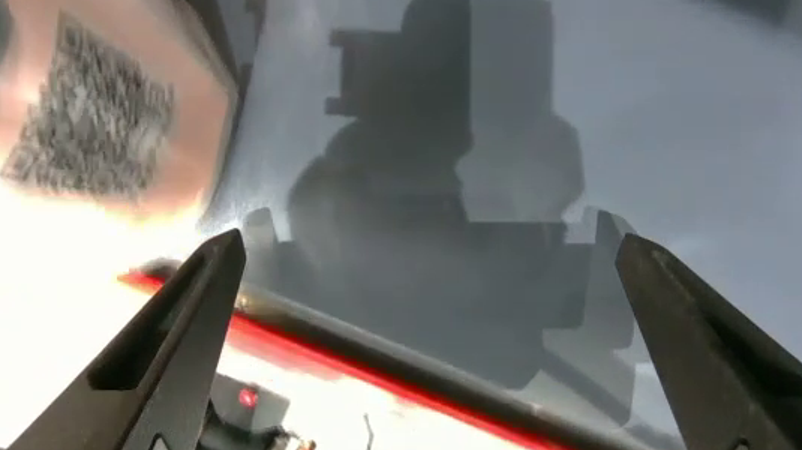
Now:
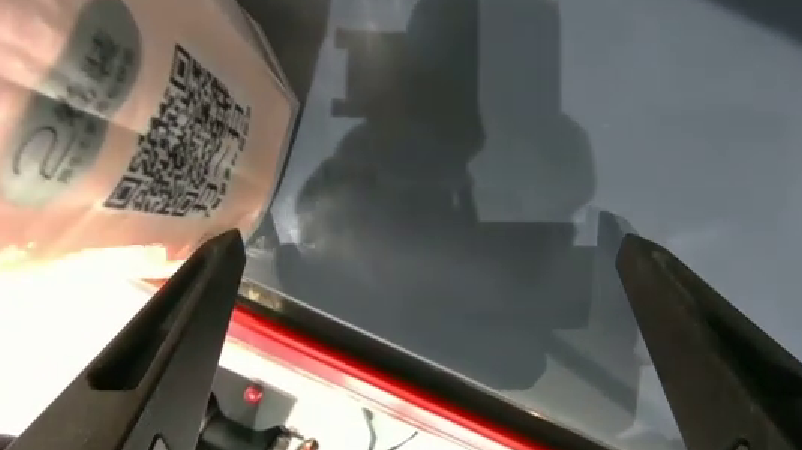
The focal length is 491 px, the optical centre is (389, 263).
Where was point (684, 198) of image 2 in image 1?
[675, 196]
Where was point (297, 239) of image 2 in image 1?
[287, 238]
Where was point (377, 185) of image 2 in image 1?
[367, 184]
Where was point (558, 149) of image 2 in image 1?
[549, 147]
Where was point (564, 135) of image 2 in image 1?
[555, 133]
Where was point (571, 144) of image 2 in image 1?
[562, 142]
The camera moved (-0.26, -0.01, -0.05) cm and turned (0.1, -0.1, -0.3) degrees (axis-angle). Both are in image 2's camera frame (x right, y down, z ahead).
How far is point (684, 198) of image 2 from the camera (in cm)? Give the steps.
Same point in image 1: (675, 196)
Lens distortion: small
With the camera's turn undone = (675, 196) rotated by (-0.1, 0.1, 0.3) degrees = (676, 198)
Shift in x = 676 - 684 = -8 px, too small to triangulate
Depth ≈ 14.5 cm
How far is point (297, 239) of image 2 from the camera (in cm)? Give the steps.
Same point in image 1: (287, 238)
Lens distortion: small
With the camera's turn undone = (287, 238) rotated by (-0.1, 0.1, 0.3) degrees = (288, 238)
Shift in x = 288 - 297 = -9 px, too small to triangulate
Depth ≈ 14.4 cm
